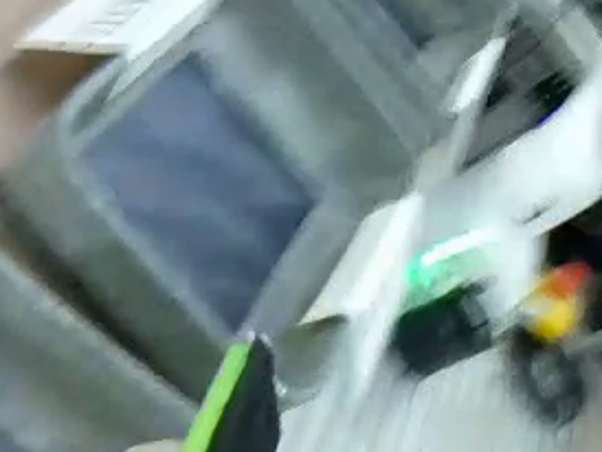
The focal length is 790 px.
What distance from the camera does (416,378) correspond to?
72.6cm

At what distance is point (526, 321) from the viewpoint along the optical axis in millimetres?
854

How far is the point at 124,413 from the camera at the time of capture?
402 mm

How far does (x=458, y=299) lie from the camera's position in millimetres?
718

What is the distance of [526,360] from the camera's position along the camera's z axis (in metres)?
0.852

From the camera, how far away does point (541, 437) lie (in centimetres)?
79.7

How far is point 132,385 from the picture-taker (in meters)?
0.385

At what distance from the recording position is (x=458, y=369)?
2.545 feet

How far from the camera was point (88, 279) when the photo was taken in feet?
1.504
